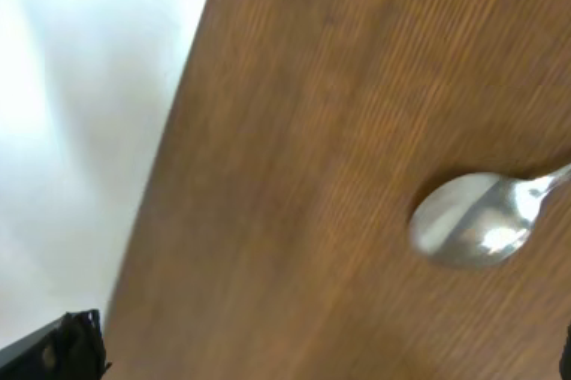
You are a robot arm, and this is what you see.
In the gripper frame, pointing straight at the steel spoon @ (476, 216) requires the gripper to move down.
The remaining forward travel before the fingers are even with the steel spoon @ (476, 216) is 121 millimeters.
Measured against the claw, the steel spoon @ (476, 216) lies right.
